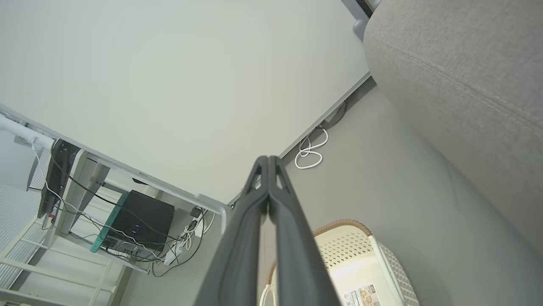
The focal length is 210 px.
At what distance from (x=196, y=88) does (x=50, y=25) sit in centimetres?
43.2

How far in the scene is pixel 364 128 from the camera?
70.5 cm

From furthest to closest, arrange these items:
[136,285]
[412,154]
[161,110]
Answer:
[136,285], [161,110], [412,154]

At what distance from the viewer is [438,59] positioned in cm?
21.4

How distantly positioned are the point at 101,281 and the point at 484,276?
10.916 feet

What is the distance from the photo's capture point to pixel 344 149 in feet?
2.393

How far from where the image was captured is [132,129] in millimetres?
767

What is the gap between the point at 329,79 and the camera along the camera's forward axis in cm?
71.9

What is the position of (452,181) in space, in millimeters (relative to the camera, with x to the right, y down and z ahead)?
(398, 65, 435)

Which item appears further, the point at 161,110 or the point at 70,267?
the point at 70,267

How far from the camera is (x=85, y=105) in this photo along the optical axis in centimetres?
69.4

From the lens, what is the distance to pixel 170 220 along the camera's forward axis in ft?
6.873

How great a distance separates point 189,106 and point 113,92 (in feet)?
0.814

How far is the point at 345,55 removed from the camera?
0.674 m

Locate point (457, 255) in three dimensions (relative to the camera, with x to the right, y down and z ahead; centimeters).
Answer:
(35.5, 19.7, 37.0)

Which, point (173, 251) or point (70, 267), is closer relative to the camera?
point (173, 251)

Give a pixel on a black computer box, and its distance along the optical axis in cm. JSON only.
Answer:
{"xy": [140, 221], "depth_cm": 177.8}

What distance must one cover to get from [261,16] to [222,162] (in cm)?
56.3
